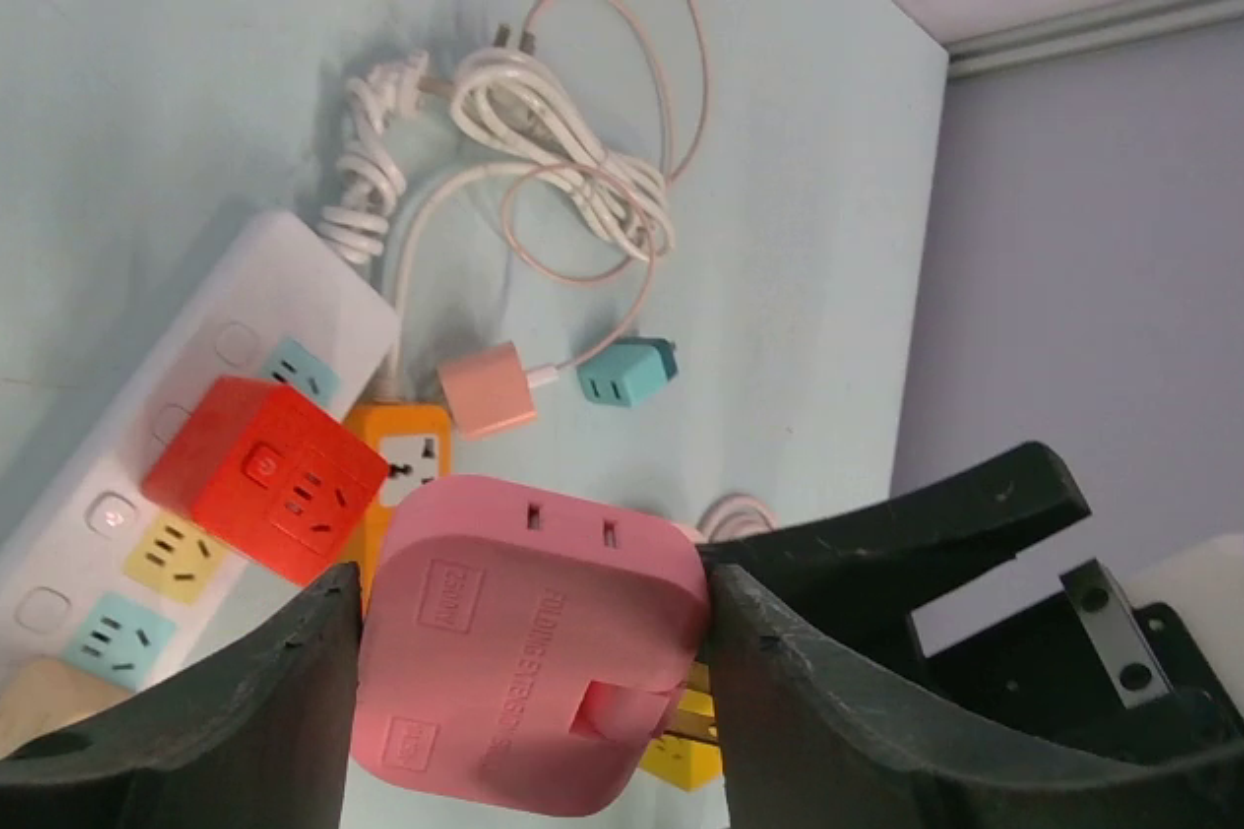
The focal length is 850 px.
At a constant speed, which of the white power strip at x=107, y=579 or the pink folding plug adapter would the camera reach sooner if heading straight for it?
=> the pink folding plug adapter
In standard image pixel coordinates, would the check x(the red cube socket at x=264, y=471) < x(the pink folding plug adapter) pass?
=> yes
Dragging a cursor across the photo from the right edge to the left edge, which would it pass first, the white power strip or the pink folding plug adapter?
=> the pink folding plug adapter
Which direction, right or left, would you tug the white power strip to get it nearer the middle of the image?
=> right
If the camera faces along -z, as in OpenGL, which would have the smaller z coordinate, the red cube socket or the pink folding plug adapter?
=> the red cube socket
Suppose two copies of the red cube socket slid sideways at the same speed in opposite directions. Which way, left or right, is the one that exits the photo last going?
=> right
